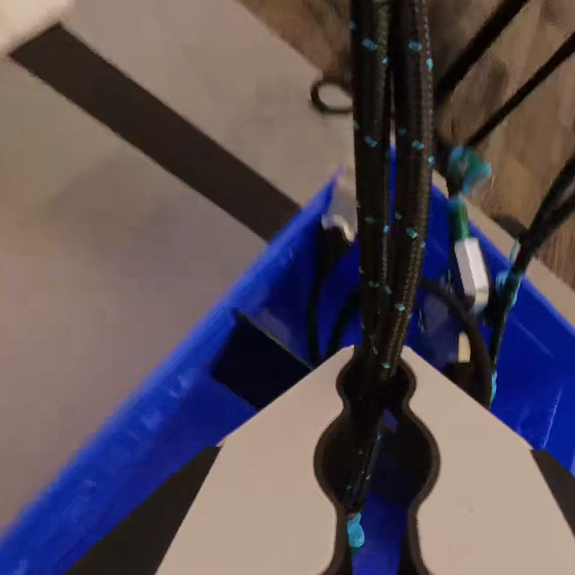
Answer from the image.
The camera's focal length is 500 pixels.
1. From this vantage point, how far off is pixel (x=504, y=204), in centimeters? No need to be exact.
184 cm
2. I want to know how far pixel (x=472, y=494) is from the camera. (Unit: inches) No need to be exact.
3 in
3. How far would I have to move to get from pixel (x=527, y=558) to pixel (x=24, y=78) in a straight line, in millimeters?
383 mm
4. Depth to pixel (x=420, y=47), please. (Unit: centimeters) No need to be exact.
10 cm
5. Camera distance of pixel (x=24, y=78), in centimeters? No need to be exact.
36 cm
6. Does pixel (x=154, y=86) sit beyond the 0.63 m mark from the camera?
no
